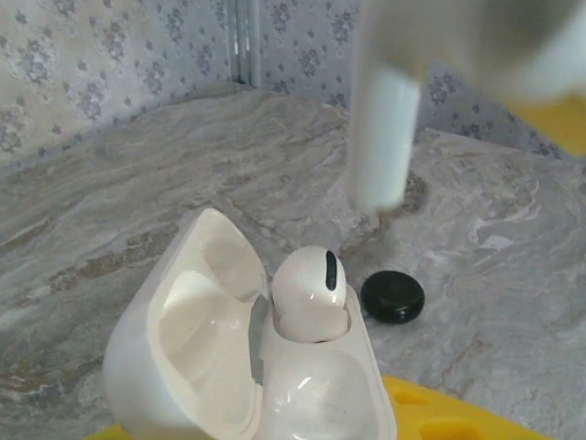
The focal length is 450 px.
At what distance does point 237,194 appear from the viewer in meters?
0.486

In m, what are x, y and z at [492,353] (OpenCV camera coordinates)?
(0.145, 0.097, 0.323)

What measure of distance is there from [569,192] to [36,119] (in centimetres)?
63.4

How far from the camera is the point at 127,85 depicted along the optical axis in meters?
0.648

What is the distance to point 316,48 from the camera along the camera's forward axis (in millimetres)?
767

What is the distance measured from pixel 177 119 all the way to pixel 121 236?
0.271 m

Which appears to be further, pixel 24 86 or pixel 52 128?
pixel 52 128

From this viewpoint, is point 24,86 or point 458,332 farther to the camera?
point 24,86

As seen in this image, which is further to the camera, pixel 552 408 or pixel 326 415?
pixel 552 408

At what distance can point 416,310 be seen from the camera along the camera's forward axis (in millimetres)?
340

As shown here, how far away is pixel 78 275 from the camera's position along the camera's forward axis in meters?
0.375

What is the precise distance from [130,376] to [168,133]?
0.584 m

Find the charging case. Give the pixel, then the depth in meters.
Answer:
[311, 427], 0.061 meters

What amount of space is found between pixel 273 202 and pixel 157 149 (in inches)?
7.35

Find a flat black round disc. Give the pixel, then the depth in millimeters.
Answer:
(392,296), 342 millimeters

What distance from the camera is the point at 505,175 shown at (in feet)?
1.773

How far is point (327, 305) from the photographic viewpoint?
0.079 metres

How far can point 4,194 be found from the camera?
18.61 inches

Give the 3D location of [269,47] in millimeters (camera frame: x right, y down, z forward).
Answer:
(-41, -307, 814)
